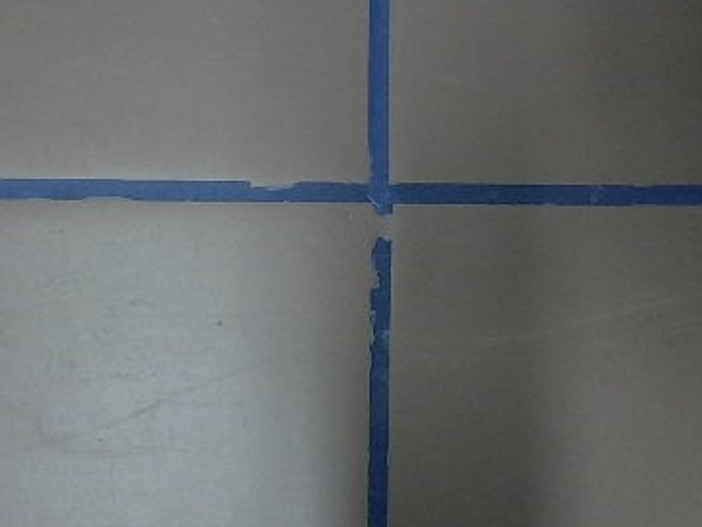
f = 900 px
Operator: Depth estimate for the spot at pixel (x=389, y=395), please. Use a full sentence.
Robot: From the lens, the spot at pixel (x=389, y=395) is about 17.7 inches away.
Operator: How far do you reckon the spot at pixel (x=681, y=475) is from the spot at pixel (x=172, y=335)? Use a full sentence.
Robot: In the real scene, the spot at pixel (x=681, y=475) and the spot at pixel (x=172, y=335) are separated by 10.4 inches, point to point.
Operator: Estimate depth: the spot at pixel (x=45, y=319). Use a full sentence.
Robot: Looking through the camera, the spot at pixel (x=45, y=319) is about 17.4 inches away.
